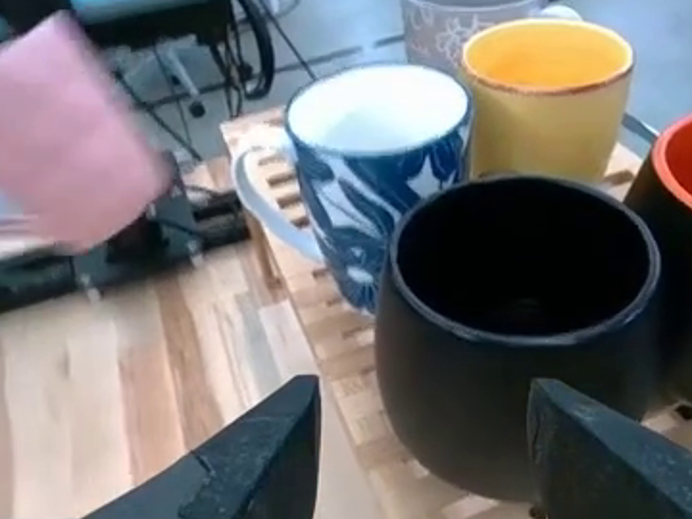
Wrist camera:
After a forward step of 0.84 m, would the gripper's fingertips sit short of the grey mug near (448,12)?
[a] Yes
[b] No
[b]
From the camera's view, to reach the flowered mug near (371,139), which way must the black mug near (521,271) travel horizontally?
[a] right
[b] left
[b]
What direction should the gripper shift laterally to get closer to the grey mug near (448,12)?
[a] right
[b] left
[a]
